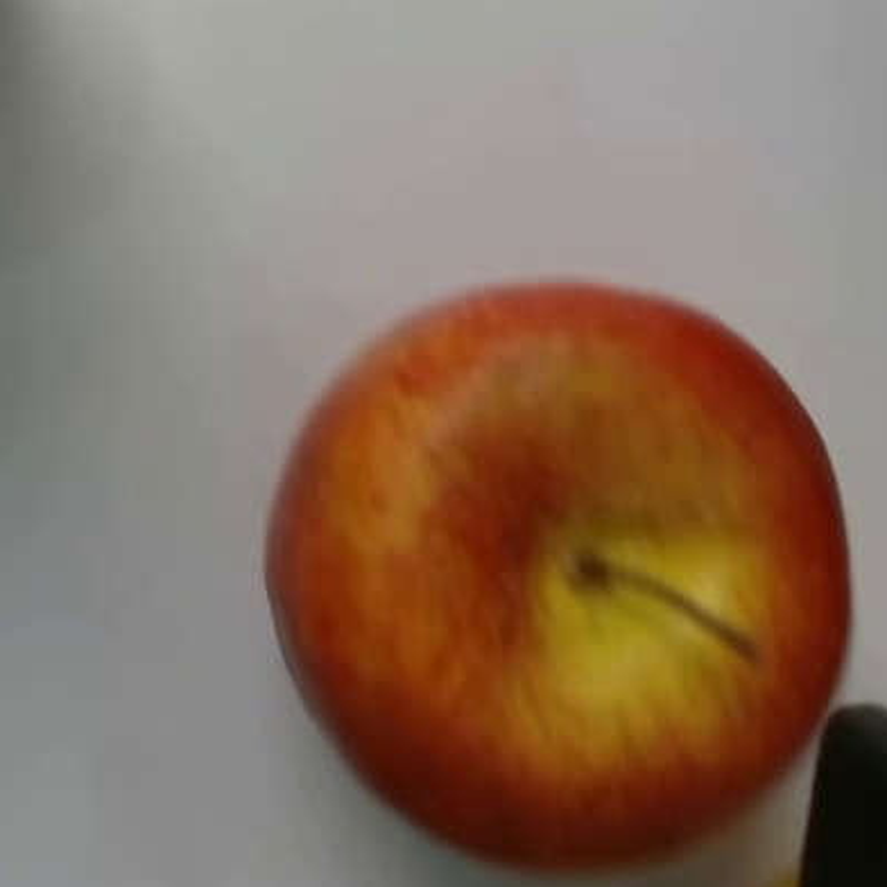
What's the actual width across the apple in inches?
approximately 2.8 inches

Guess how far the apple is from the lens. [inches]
approximately 6.6 inches

